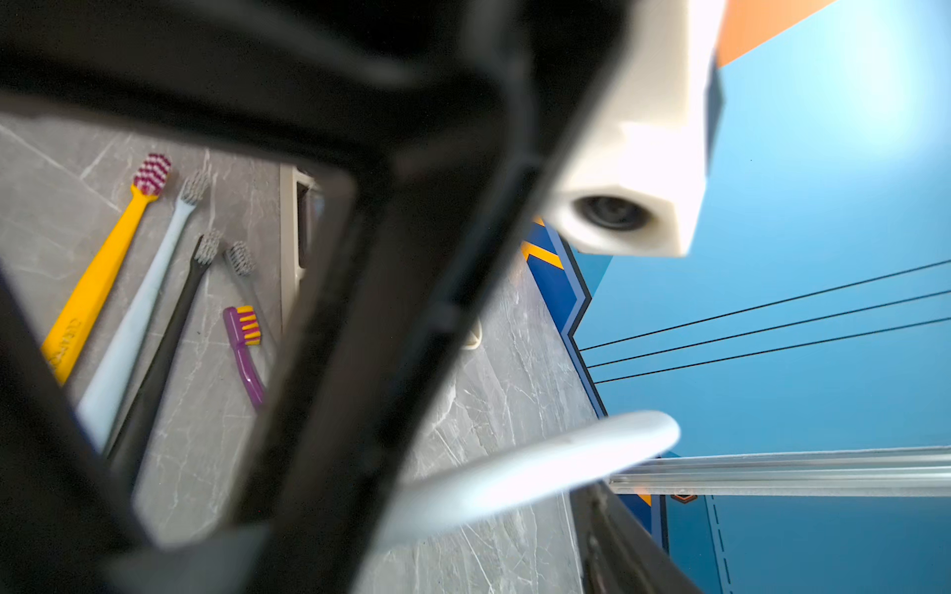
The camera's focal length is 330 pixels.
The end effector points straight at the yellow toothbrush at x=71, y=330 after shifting 7.3in left and 0.1in up.
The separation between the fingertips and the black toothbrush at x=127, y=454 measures 6.9in.
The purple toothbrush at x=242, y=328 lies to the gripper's left.
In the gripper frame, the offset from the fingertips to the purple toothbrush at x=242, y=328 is 5.5in left, 1.0in down and 4.4in forward.
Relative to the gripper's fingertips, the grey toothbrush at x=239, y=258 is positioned 6.0in left, 0.2in up and 5.7in forward.
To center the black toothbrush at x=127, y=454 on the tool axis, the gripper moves 6.4in left and 1.9in down.
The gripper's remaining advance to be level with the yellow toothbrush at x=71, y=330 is 2.6in.
